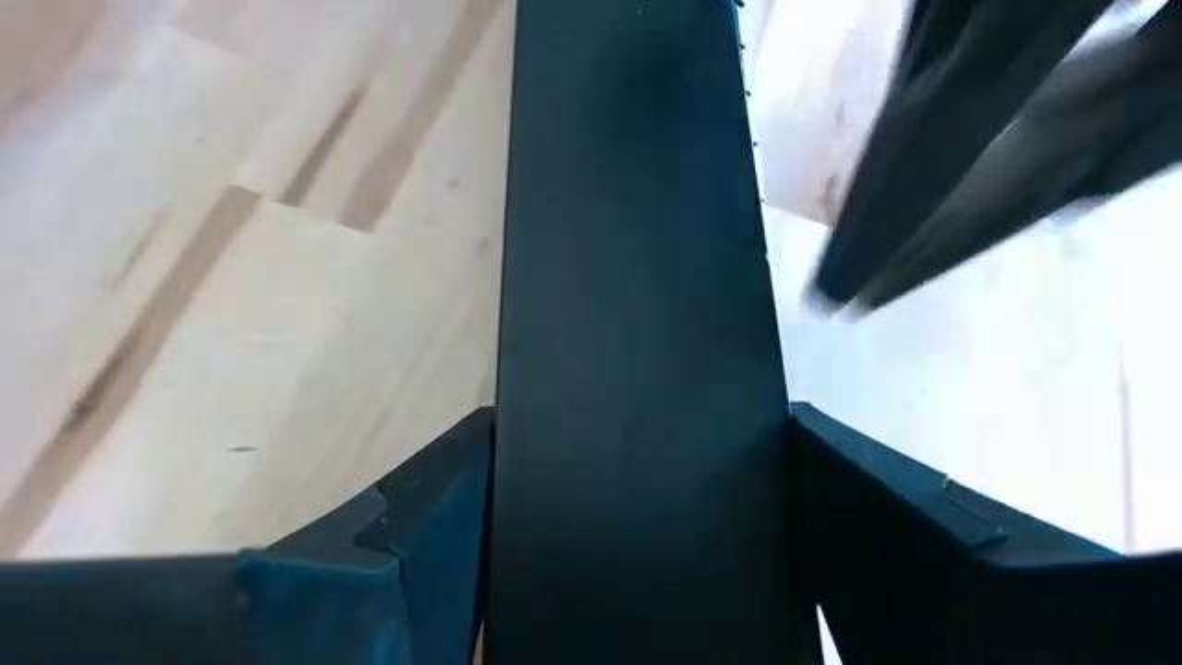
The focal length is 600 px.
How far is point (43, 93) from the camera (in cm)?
16.0
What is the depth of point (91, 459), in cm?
13.3
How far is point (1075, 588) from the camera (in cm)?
4.7
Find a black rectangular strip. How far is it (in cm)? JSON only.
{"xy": [641, 562], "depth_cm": 8.7}
